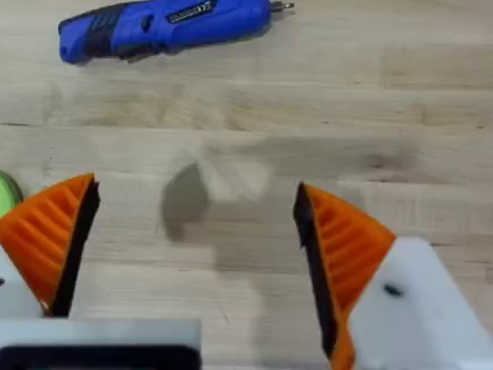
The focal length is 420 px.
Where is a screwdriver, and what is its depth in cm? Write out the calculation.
Pixel: (162, 23)
Endpoints: (59, 42), (283, 2)
Size in the image = √((283 - 59)² + (42 - 2)²) = 228 px
Physical size ≈ 22.4 cm
Depth = focal length · physical size / size in the image = 420 · 22.4 / 228 = 41.3 cm
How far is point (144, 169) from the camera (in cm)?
41.9
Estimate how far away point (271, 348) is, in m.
0.40
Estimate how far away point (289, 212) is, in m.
0.41
